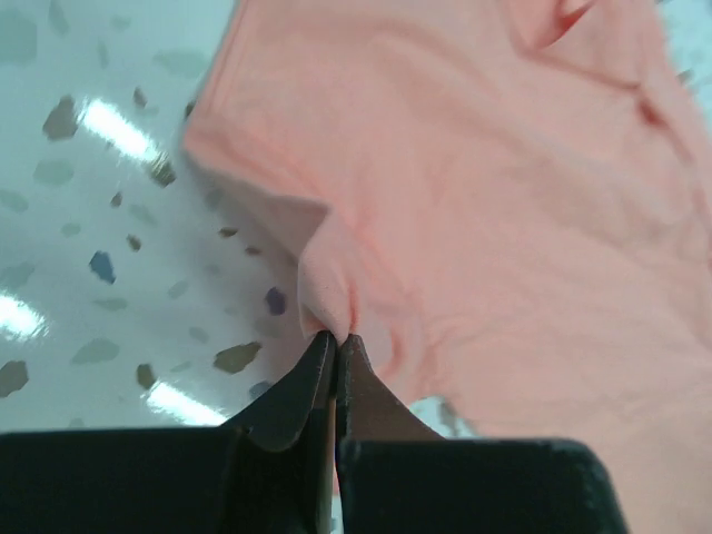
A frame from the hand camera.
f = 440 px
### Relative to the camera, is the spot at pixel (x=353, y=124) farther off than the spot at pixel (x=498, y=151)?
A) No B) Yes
A

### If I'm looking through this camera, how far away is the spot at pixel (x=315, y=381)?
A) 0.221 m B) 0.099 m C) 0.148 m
B

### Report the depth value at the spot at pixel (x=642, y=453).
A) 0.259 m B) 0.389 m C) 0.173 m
B

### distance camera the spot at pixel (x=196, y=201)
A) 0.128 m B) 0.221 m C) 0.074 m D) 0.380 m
B

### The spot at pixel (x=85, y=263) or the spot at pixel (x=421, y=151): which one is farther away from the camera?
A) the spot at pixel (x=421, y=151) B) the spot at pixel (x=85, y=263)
A

